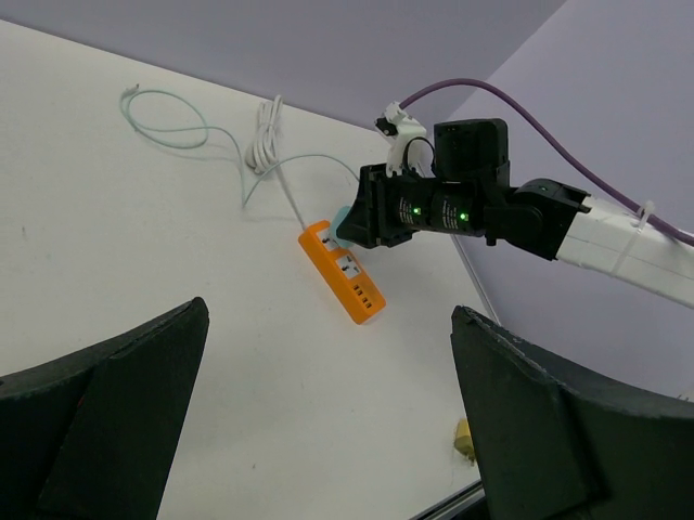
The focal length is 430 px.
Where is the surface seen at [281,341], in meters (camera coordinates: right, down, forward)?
(-0.079, 0.098, 0.526)

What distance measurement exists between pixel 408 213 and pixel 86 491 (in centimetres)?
43.3

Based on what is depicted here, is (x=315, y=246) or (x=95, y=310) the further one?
(x=315, y=246)

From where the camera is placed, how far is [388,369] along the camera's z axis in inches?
23.83

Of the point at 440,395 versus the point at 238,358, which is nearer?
the point at 238,358

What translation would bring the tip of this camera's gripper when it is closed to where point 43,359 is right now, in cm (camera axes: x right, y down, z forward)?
(-26.1, 6.8, 22.3)

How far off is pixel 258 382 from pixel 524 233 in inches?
12.75

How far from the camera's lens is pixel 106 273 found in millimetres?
442

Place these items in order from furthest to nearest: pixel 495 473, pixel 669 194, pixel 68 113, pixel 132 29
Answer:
pixel 669 194, pixel 132 29, pixel 68 113, pixel 495 473

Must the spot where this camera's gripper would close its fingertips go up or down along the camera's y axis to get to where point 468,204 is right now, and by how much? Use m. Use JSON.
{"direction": "up", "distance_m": 0.077}

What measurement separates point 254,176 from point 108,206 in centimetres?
22.2

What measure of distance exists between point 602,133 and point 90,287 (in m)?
0.823

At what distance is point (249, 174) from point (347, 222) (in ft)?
0.619

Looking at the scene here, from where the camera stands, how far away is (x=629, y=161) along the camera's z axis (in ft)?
2.342

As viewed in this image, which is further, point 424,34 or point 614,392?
point 424,34

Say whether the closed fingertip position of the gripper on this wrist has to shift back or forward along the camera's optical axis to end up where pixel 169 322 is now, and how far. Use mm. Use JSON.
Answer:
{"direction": "back", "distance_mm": 29}

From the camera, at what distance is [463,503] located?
1.834ft

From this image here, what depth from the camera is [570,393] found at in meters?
0.074

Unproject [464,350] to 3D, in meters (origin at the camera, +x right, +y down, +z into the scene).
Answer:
(0.037, 0.027, 0.132)

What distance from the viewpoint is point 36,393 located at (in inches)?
2.76

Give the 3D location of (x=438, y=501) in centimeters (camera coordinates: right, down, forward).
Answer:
(12.0, 30.6, 54.0)

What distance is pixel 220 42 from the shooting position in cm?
64.3

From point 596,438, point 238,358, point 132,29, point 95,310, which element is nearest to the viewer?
point 596,438

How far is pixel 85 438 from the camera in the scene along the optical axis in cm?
8.1

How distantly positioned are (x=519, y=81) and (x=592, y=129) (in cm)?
19.0

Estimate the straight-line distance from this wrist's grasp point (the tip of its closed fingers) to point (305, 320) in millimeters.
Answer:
422

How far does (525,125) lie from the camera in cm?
85.2
